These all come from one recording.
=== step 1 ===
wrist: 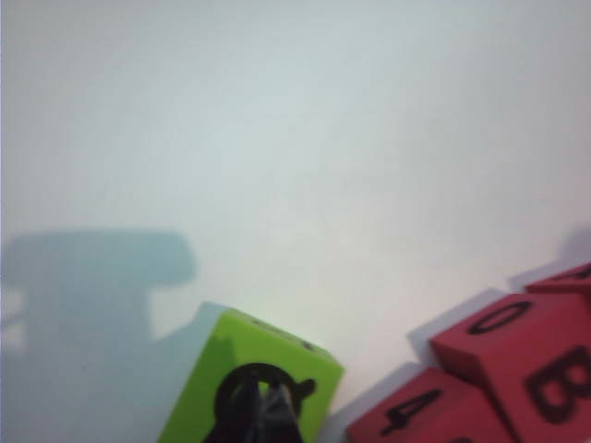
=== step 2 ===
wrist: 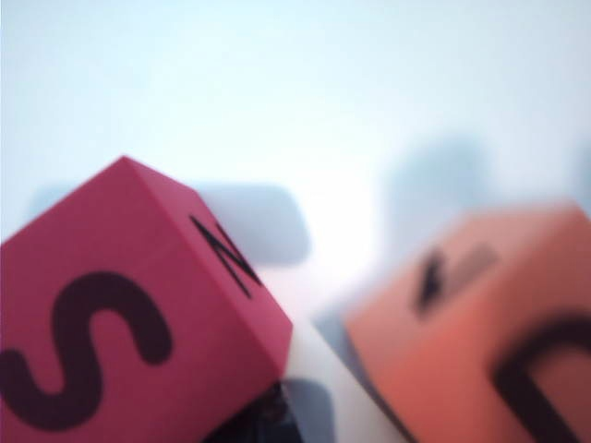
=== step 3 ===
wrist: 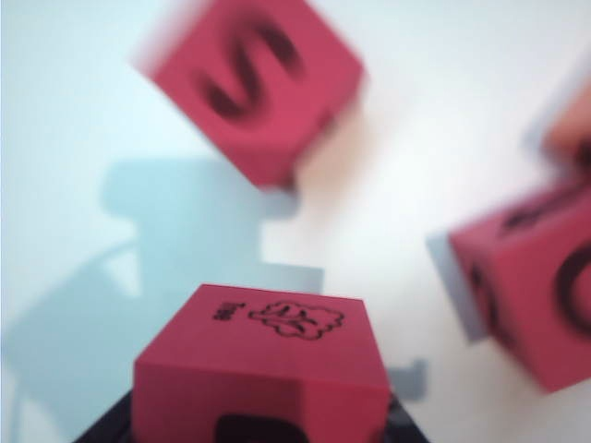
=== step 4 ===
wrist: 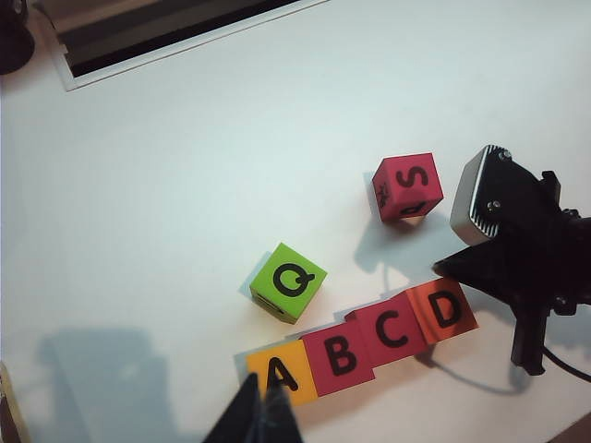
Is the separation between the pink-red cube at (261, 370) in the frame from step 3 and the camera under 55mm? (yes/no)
no
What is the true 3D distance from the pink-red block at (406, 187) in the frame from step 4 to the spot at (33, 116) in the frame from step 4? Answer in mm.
406mm
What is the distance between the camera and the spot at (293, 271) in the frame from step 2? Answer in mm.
124mm
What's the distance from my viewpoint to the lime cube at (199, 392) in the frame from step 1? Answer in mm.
149mm
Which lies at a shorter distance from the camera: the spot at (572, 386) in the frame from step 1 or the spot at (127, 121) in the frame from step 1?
the spot at (572, 386) in the frame from step 1
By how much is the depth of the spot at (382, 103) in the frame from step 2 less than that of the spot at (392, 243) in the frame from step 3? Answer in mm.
56mm
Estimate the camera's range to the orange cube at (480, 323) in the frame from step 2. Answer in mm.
74mm
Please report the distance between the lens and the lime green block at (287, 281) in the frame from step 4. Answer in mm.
371mm
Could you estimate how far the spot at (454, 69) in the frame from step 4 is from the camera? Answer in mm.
519mm
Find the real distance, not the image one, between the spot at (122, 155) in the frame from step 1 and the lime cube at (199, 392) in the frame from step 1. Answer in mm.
121mm
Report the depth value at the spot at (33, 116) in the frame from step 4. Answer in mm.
458mm
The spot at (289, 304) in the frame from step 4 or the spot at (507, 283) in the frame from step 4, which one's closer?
the spot at (507, 283) in the frame from step 4
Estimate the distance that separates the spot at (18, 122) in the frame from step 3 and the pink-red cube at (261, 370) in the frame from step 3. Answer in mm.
168mm
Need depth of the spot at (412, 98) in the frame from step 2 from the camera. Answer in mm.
125mm
